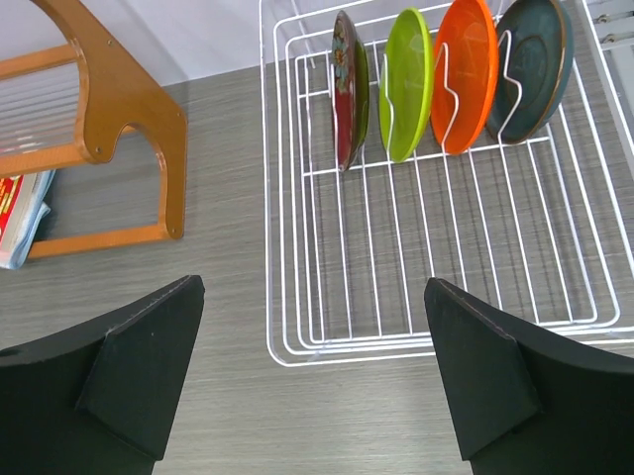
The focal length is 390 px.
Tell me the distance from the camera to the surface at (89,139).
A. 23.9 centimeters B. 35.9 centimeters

B

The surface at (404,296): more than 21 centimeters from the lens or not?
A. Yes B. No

A

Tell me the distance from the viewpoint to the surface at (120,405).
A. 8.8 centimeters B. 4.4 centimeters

A

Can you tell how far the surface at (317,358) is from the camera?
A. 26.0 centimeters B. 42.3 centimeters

B

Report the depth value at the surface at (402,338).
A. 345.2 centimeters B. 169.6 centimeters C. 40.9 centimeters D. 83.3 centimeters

C

